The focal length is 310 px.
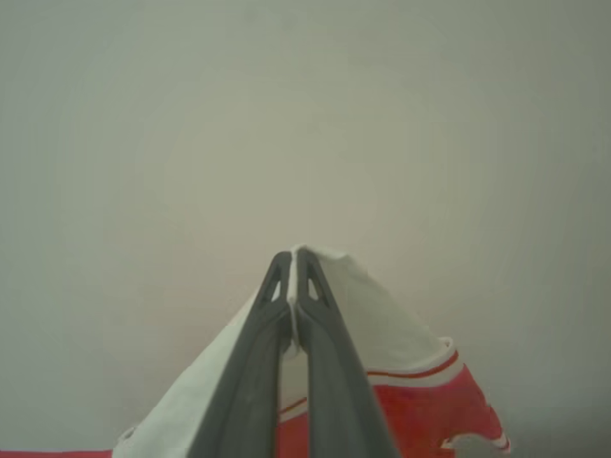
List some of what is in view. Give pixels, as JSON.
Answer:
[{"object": "garment", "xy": [370, 318]}]

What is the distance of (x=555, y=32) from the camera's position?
0.823 ft

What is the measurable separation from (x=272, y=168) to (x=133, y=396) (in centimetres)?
40.6

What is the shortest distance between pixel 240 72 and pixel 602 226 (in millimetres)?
366

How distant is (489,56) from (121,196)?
39.9 cm

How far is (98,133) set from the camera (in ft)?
1.19

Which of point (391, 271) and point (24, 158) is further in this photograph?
point (24, 158)

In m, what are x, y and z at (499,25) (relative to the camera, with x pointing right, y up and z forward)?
(0.159, 0.167, 0.259)

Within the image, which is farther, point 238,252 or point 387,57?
point 238,252

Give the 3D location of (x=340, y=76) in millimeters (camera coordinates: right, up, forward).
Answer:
(32, 139, 293)

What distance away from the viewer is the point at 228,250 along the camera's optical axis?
1.156 feet

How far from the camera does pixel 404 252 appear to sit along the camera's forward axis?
0.31 metres

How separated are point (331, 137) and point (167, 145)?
17.9 centimetres

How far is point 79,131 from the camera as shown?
0.36m

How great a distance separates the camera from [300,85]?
0.990 feet

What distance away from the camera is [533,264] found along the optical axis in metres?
0.29

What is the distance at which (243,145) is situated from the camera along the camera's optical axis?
325 millimetres

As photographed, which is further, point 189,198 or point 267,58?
point 189,198
